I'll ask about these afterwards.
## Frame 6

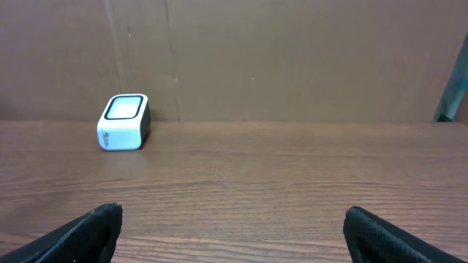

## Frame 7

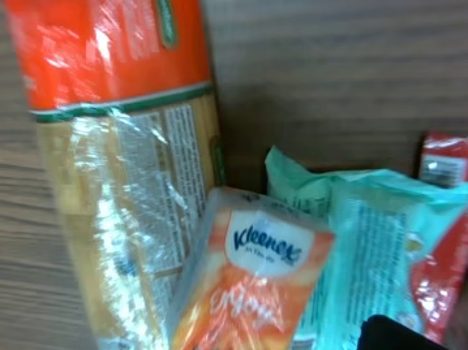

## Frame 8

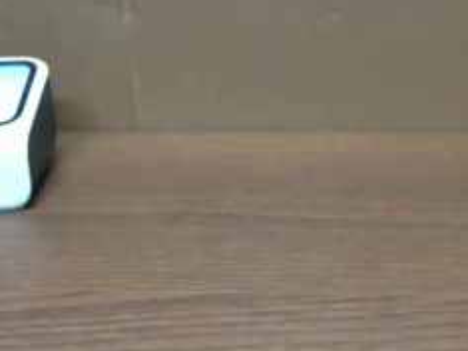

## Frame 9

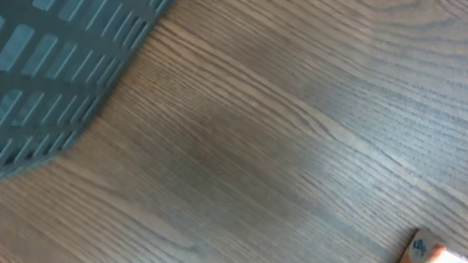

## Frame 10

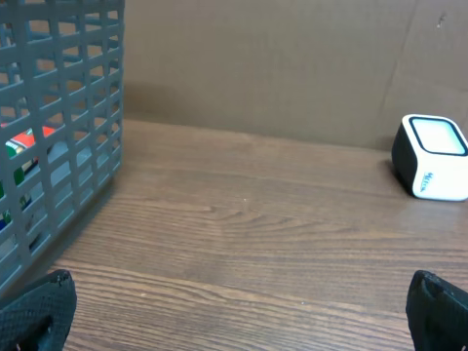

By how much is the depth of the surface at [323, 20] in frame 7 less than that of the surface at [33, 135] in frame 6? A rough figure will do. 15 inches
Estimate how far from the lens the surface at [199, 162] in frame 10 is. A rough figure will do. 20 inches
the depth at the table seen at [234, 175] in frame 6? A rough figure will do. 17 inches
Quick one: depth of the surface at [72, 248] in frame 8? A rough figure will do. 18 inches
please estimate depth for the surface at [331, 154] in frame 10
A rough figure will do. 22 inches
